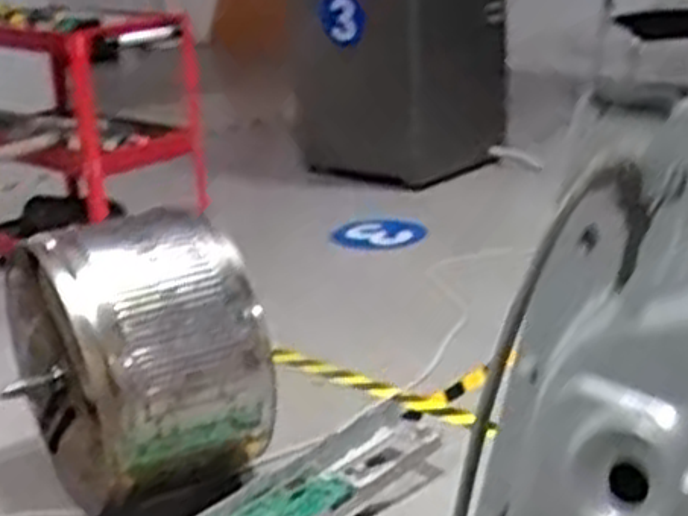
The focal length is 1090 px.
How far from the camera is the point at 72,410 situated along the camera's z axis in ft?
5.864

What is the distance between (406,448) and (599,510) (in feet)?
4.801

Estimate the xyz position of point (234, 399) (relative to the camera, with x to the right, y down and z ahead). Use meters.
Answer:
(-0.177, 0.230, 1.764)

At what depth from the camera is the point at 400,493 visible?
187.3 cm

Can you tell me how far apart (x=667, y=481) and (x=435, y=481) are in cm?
143.3

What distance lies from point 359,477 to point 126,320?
47.5 centimetres

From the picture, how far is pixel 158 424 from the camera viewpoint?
5.376ft

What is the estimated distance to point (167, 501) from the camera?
1.726 metres

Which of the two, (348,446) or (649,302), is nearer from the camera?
(649,302)

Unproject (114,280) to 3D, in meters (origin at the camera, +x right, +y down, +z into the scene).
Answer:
(-0.363, 0.035, 1.726)

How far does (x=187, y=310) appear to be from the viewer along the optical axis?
172.7 centimetres

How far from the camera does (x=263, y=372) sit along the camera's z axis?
5.903ft

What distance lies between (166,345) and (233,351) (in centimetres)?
12.0

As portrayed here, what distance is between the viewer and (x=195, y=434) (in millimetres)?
1740

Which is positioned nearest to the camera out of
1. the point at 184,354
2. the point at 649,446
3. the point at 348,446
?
the point at 649,446

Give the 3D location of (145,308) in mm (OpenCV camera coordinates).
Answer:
(-310, 79, 1702)

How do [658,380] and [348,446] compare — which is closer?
[658,380]

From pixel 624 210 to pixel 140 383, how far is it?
126.0cm

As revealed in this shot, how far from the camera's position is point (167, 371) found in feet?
5.474

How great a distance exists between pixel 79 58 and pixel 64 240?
0.972 metres

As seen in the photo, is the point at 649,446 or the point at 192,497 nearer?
the point at 649,446

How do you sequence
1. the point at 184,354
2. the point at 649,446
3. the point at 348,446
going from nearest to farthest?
the point at 649,446, the point at 184,354, the point at 348,446

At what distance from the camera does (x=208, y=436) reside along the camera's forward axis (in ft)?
5.771
